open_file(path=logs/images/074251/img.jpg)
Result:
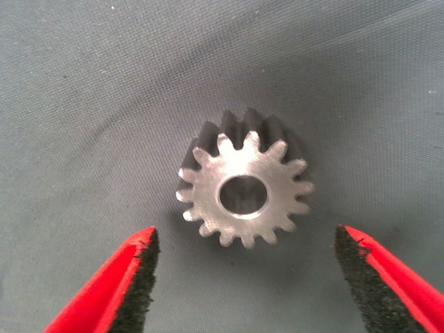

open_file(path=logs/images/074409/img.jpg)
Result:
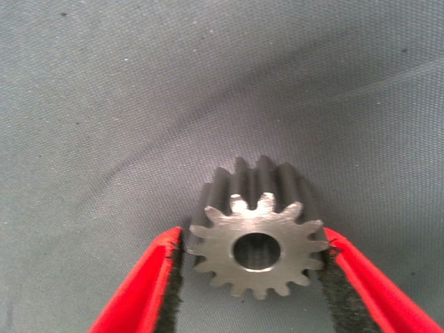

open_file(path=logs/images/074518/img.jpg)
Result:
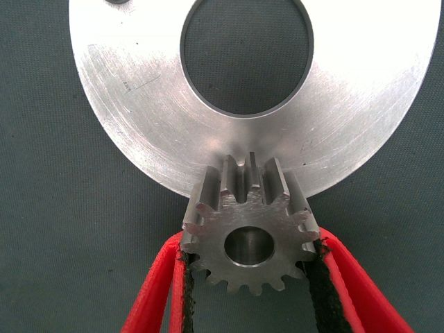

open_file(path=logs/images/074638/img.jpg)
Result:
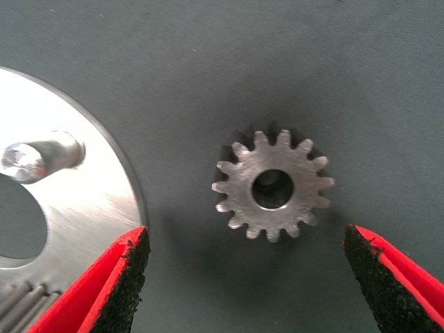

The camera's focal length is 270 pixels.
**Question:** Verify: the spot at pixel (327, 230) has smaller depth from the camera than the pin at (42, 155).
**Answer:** no

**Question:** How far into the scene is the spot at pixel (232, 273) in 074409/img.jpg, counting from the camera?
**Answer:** 0.081 metres.

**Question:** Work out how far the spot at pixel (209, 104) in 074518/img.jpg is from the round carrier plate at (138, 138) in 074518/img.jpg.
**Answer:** ~0.032 metres

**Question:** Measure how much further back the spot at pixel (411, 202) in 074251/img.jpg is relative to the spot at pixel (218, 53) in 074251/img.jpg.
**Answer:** Looks like 0.023 metres.

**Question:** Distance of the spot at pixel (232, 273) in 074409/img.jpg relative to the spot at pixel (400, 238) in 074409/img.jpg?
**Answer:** The distance is about 0.070 metres.

